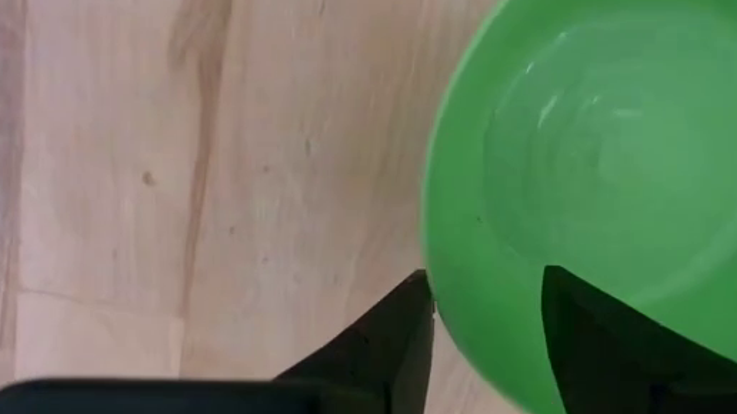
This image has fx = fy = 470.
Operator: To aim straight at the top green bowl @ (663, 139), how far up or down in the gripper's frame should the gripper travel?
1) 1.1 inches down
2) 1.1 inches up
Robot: 2
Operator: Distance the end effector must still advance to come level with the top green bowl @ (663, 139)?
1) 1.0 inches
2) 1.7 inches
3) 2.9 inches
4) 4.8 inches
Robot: 1
